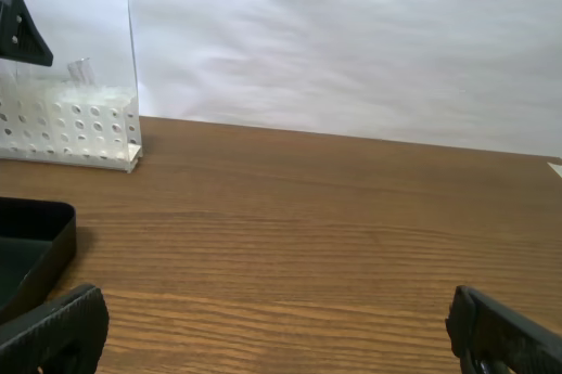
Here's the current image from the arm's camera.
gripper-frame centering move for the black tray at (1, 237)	left 0.266 meters and down 0.119 meters
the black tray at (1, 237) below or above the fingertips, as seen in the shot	above
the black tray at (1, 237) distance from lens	0.336 meters
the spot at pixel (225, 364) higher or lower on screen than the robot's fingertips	lower
